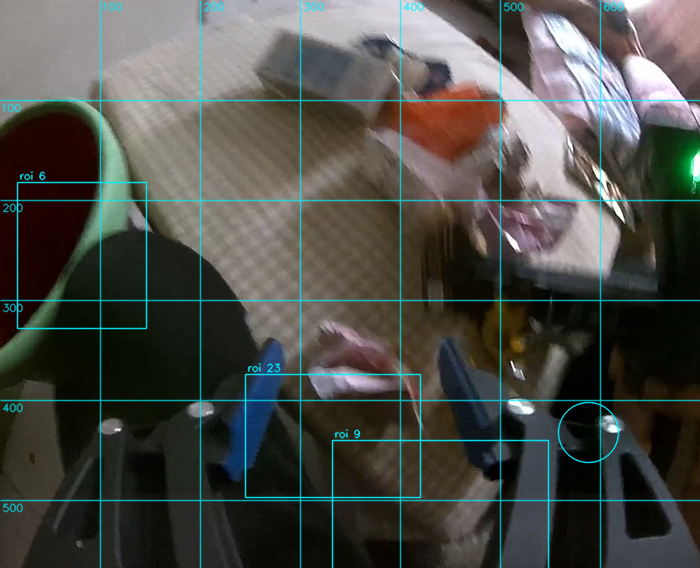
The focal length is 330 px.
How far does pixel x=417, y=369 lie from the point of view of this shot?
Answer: 21.8 cm
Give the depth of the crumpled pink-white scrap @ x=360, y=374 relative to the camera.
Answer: 16.4 cm
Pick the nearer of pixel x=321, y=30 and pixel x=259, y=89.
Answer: pixel x=259, y=89
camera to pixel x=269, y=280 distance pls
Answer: 21.1 cm
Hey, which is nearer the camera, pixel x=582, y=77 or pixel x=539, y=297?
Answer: pixel x=539, y=297
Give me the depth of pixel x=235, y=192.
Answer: 22.3 cm
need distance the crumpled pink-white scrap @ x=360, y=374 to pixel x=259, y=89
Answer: 26.3 cm
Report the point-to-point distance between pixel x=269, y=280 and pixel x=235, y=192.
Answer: 7.2 cm
